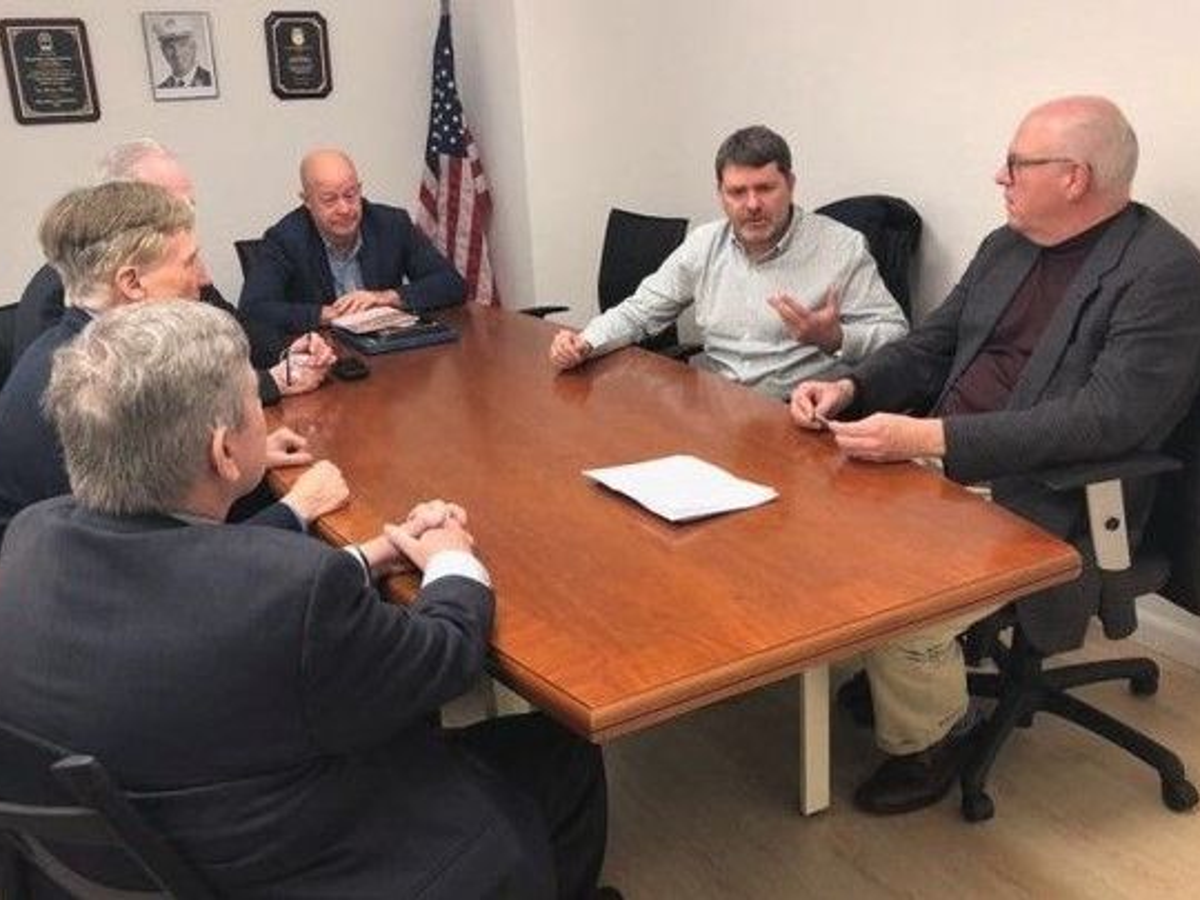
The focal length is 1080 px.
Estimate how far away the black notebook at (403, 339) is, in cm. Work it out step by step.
Opposite edges: (339, 342), (452, 328)
True span ≈ 30.4 cm
Span in pixels = √((452 − 339)² + (342 − 328)²) = 114 px
Depth = focal length × true span / span in pixels = 1080 × 30.4 / 114 = 288.0 cm
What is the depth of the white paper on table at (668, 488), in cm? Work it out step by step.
Opposite edges: (583, 472), (776, 497)
True span ≈ 30.5 cm
Span in pixels = √((776 − 583)² + (497 − 472)²) = 195 px
Depth = focal length × true span / span in pixels = 1080 × 30.5 / 195 = 168.9 cm
